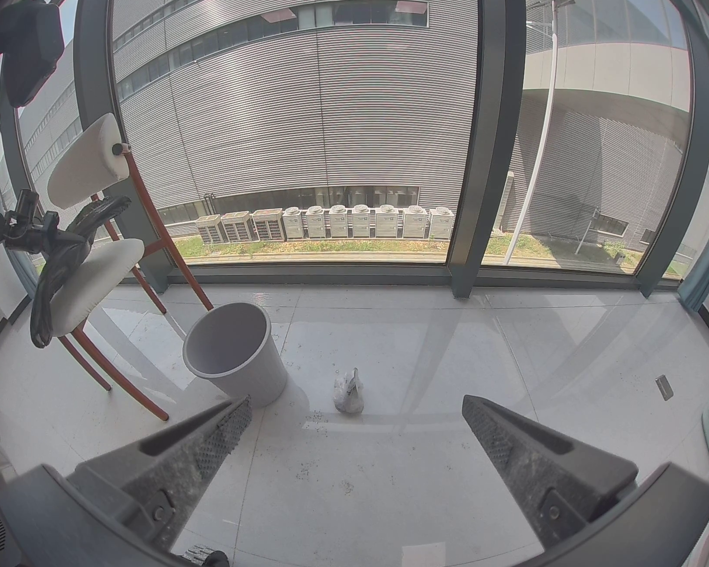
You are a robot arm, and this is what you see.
the point at (x=297, y=486) observed depth: 407mm
measured depth of the point at (x=390, y=131): 669mm
the point at (x=337, y=323) observed depth: 807mm
measured depth of the point at (x=295, y=377): 641mm
the point at (x=277, y=488) range from camera: 401mm
